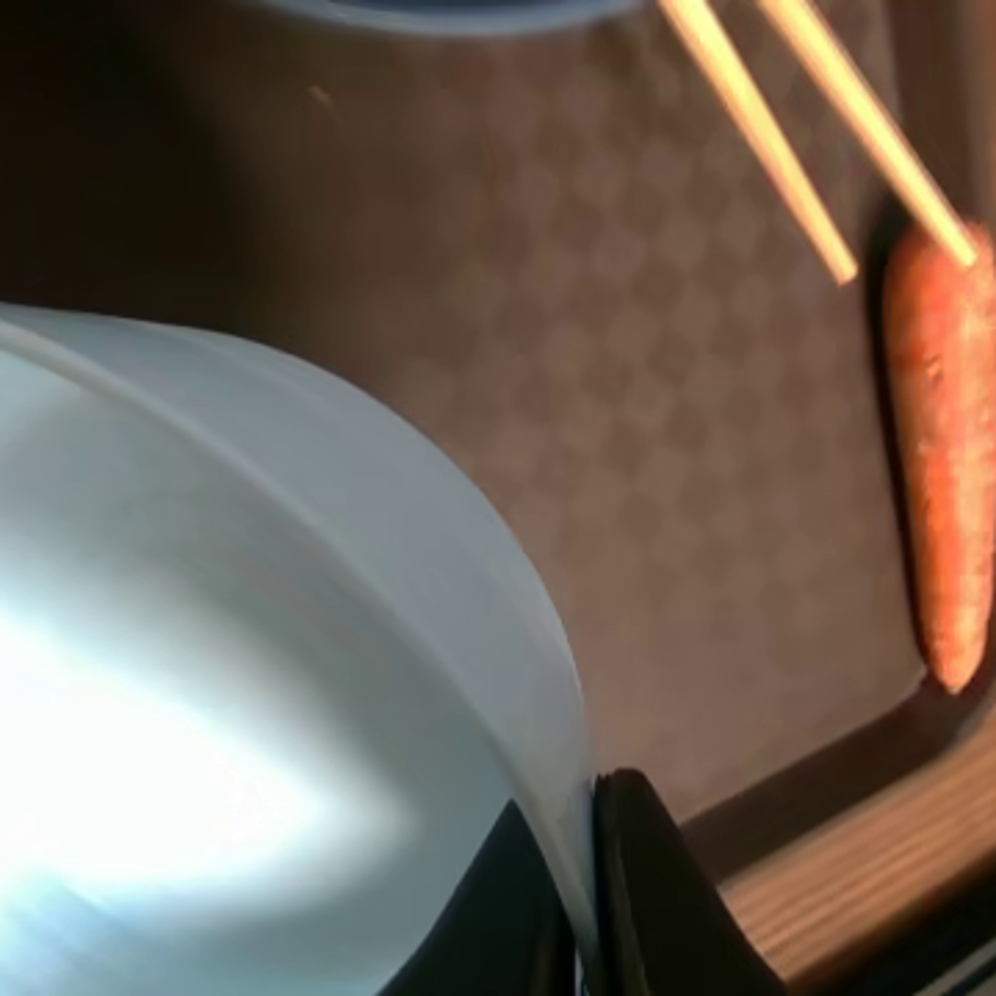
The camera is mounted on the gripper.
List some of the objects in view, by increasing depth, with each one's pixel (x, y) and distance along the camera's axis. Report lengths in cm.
- wooden chopstick: [762, 139], 14.6 cm
- wooden chopstick: [900, 175], 15.2 cm

